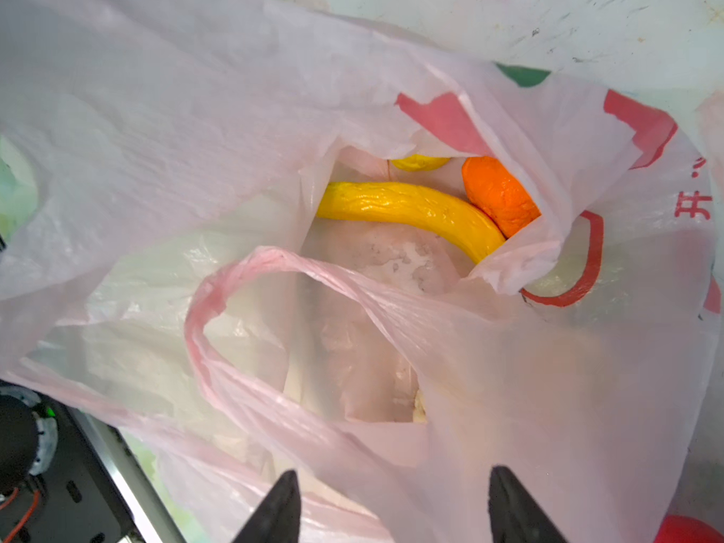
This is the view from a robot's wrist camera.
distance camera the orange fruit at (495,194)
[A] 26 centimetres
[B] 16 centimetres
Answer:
A
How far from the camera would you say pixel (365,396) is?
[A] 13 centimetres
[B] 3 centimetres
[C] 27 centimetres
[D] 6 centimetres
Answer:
C
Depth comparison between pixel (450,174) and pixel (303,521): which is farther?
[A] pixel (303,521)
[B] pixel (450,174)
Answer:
B
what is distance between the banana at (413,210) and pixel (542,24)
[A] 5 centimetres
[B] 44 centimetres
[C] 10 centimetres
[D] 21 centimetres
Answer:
D
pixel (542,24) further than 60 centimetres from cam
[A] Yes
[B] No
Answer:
B
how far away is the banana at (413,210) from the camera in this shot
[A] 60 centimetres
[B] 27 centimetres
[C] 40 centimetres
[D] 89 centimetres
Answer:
B
